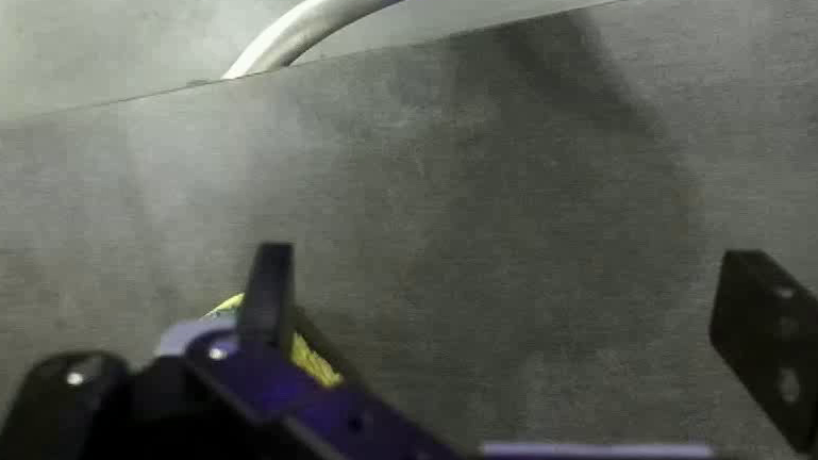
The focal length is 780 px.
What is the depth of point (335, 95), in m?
0.35
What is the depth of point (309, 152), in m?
0.36
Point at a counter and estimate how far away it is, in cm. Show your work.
Position in the image: (365, 208)
Opposite edges: (398, 47), (474, 440)
Apparent size = √((474 - 398)² + (440 - 47)²) = 400 px
Physical size ≈ 18.9 cm
Distance from the camera = focal length · physical size / apparent size = 780 · 18.9 / 400 = 36.9 cm
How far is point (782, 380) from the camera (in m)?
0.14
